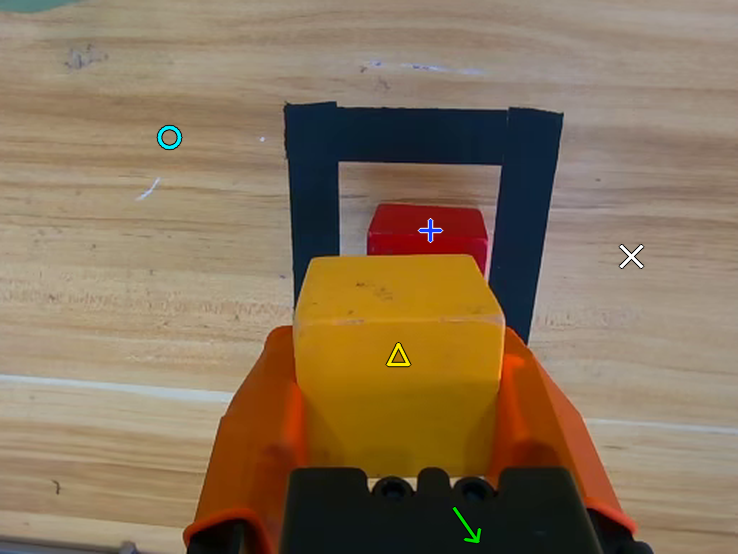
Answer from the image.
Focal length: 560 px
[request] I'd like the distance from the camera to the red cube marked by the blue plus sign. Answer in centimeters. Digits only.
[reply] 18.6
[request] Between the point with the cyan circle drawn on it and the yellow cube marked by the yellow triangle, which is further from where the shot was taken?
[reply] point with the cyan circle drawn on it
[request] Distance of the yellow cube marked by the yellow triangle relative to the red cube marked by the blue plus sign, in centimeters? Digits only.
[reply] 7.9
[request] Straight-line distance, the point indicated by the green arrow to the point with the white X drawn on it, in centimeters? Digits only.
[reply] 18.1
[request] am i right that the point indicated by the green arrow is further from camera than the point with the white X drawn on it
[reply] no
